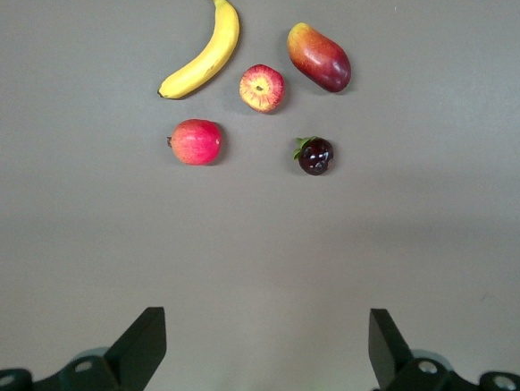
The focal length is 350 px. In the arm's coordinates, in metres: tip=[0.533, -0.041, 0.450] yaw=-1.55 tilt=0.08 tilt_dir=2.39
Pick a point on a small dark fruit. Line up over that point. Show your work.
Small dark fruit: pixel (314, 151)
Going straight down, the gripper lands at: (296, 193)
Offset right in the picture ≈ 0.032 m
Offset up in the picture ≈ 0.074 m
Picture right, in the arm's axes = (cos(yaw), sin(yaw)) = (cos(-1.55), sin(-1.55)) = (0.021, -1.000)
Picture up, in the arm's axes = (-sin(yaw), cos(yaw)) = (1.000, 0.021)
Move = offset right * picture right + offset up * picture up = 0.032 * (0.021, -1.000) + 0.074 * (1.000, 0.021) = (0.075, -0.030) m
Target = tip + move = (0.533, -0.041) + (0.075, -0.030) = (0.608, -0.071) m
Length of the move = sqrt(0.075^2 + (-0.030)^2) = 0.081 m
Lined up before moving (within 0.02 m)? 0.081 >= 0.02, so no
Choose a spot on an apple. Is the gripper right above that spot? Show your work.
Apple: pixel (263, 89)
Going straight down, the gripper lands at: (296, 193)
Offset right in the picture ≈ -0.046 m
Offset up in the picture ≈ 0.171 m
Picture right, in the arm's axes = (cos(yaw), sin(yaw)) = (cos(-1.55), sin(-1.55)) = (0.021, -1.000)
Picture up, in the arm's axes = (-sin(yaw), cos(yaw)) = (1.000, 0.021)
Move = offset right * picture right + offset up * picture up = -0.046 * (0.021, -1.000) + 0.171 * (1.000, 0.021) = (0.170, 0.050) m
Target = tip + move = (0.533, -0.041) + (0.170, 0.050) = (0.703, 0.009) m
Length of the move = sqrt(0.170^2 + 0.050^2) = 0.177 m
Lined up (within 0.02 m)? 0.177 >= 0.02, so no
